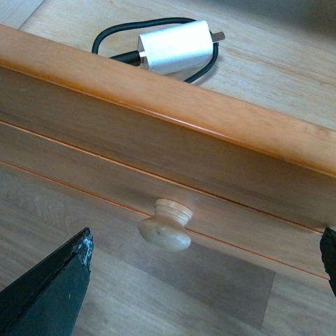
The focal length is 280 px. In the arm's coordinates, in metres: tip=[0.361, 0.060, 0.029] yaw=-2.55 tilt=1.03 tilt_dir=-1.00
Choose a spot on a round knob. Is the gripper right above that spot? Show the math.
Round knob: at (165, 225)
Going straight down, the gripper lands at: (198, 240)
Error right in the image: about -0.013 m
Error up in the image: about 0.004 m
Image right, in the arm's axes = (cos(yaw), sin(yaw)) = (cos(-2.55), sin(-2.55)) = (-0.830, -0.558)
Image up, in the arm's axes = (-sin(yaw), cos(yaw)) = (0.558, -0.830)
Move = error right * image right + error up * image up = -0.013 * (-0.830, -0.558) + 0.004 * (0.558, -0.830) = (0.013, 0.004) m
New position = tip + move = (0.361, 0.060) + (0.013, 0.004) = (0.374, 0.064) m
Distance to move = sqrt(0.013^2 + 0.004^2) = 0.014 m
Lined up (within 0.02 m)? 0.014 < 0.02, so yes
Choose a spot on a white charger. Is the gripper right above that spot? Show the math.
White charger: at (173, 47)
Going straight down, the gripper lands at: (198, 240)
Error right in the image: about -0.013 m
Error up in the image: about 0.123 m
Image right, in the arm's axes = (cos(yaw), sin(yaw)) = (cos(-2.55), sin(-2.55)) = (-0.830, -0.558)
Image up, in the arm's axes = (-sin(yaw), cos(yaw)) = (0.558, -0.830)
Move = error right * image right + error up * image up = -0.013 * (-0.830, -0.558) + 0.123 * (0.558, -0.830) = (0.079, -0.095) m
New position = tip + move = (0.361, 0.060) + (0.079, -0.095) = (0.440, -0.035) m
Distance to move = sqrt(0.079^2 + (-0.095)^2) = 0.124 m
Lined up (within 0.02 m)? 0.124 >= 0.02, so no
